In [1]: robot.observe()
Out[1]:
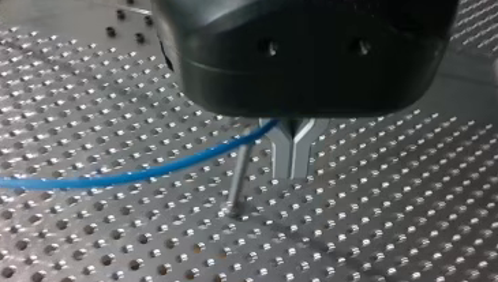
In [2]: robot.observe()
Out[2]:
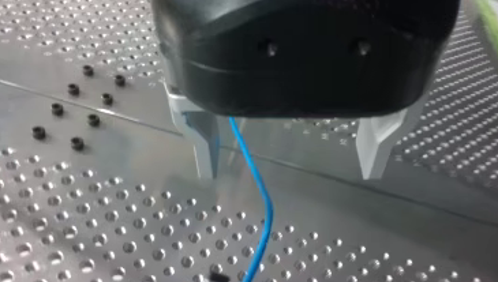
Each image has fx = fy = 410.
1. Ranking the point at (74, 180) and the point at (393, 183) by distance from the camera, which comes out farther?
the point at (393, 183)
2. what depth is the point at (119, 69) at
412 millimeters
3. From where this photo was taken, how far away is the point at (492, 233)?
381 millimeters
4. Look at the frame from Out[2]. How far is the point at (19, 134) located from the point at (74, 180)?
63 millimeters
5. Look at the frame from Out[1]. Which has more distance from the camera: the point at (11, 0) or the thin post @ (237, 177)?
the point at (11, 0)
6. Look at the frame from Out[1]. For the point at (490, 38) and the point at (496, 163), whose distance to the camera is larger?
the point at (490, 38)
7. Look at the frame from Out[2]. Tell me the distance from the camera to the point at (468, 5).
833 millimeters
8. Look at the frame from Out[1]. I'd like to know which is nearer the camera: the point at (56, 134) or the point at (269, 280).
the point at (269, 280)
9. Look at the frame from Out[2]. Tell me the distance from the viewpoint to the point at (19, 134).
327 millimeters
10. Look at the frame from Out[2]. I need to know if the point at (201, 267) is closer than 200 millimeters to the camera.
no
